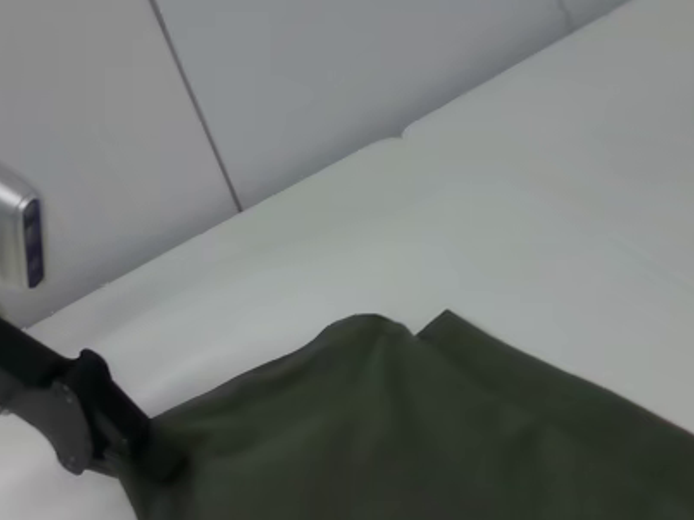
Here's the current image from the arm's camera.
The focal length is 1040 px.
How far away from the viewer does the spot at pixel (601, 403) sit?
Around 0.533 m
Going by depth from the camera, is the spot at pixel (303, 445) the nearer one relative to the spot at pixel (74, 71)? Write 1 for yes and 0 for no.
1
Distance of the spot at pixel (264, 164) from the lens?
Around 0.972 m
